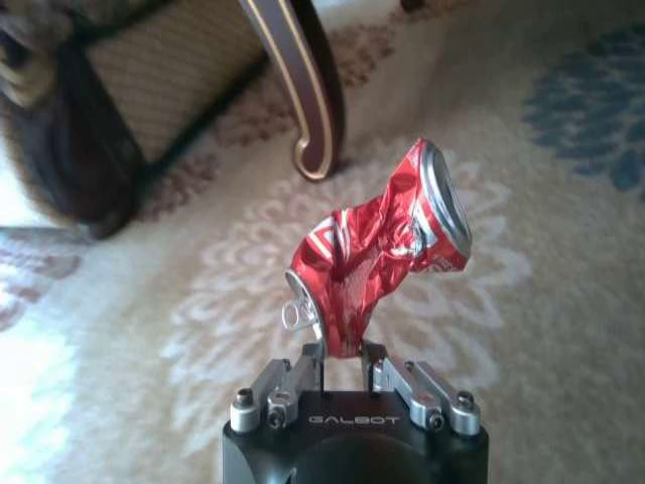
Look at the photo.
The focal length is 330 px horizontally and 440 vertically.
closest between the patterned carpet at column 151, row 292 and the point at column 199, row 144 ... patterned carpet at column 151, row 292
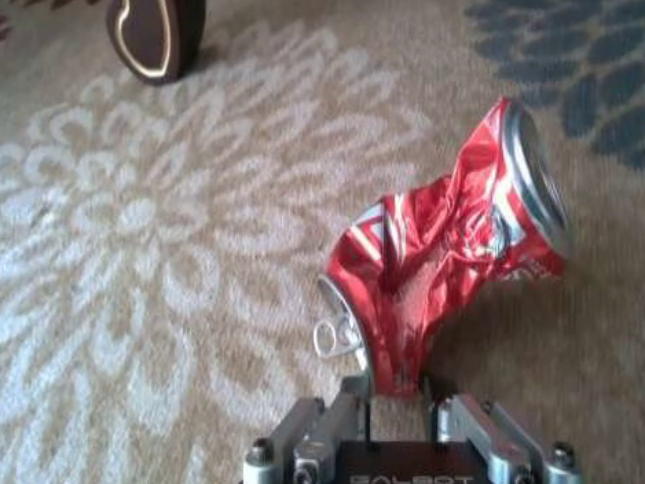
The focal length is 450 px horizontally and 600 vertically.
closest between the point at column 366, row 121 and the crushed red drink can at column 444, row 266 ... crushed red drink can at column 444, row 266
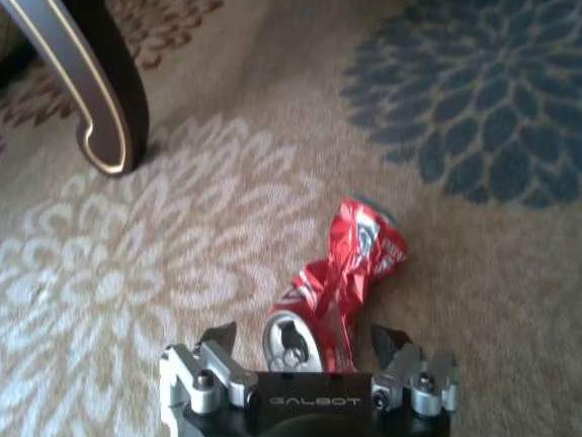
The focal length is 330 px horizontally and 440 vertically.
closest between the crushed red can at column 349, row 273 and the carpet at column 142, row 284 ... crushed red can
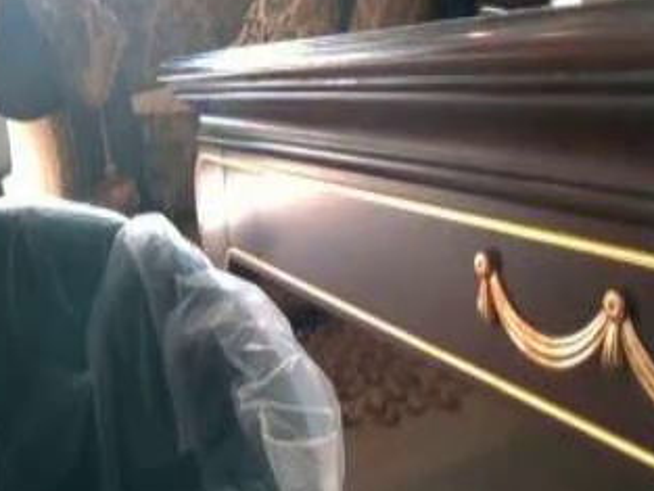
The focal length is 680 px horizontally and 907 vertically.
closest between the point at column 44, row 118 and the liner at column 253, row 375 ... liner at column 253, row 375
